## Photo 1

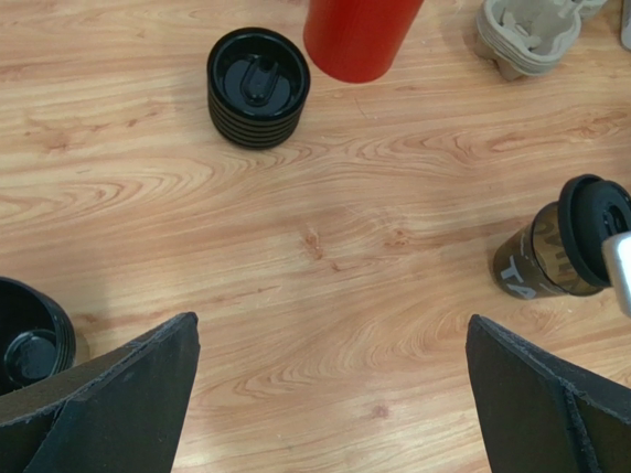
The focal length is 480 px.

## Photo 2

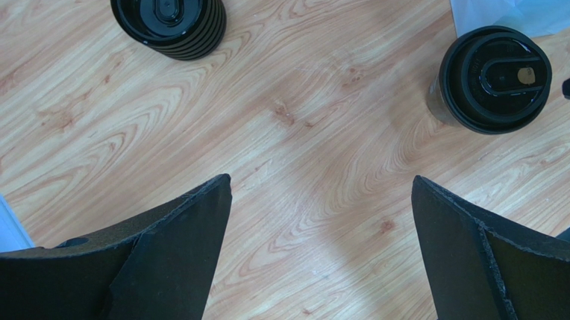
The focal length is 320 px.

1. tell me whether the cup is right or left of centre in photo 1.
Right
